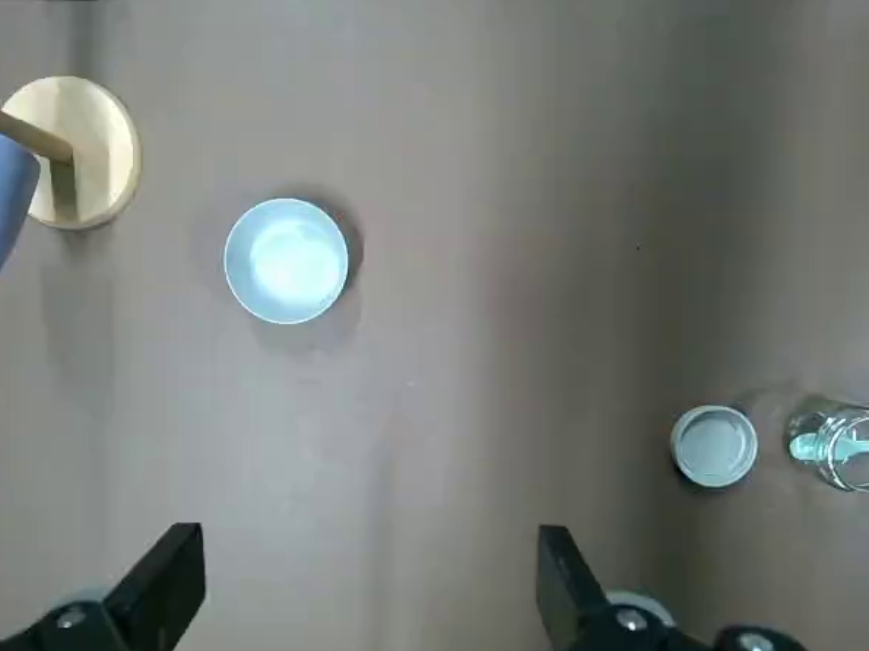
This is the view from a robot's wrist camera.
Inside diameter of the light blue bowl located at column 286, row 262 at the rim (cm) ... 11.3 centimeters
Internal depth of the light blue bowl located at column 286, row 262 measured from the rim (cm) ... 2.2 centimeters
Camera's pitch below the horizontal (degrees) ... 87°
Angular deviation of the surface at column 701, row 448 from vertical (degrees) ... 88°
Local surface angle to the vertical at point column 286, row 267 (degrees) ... 88°
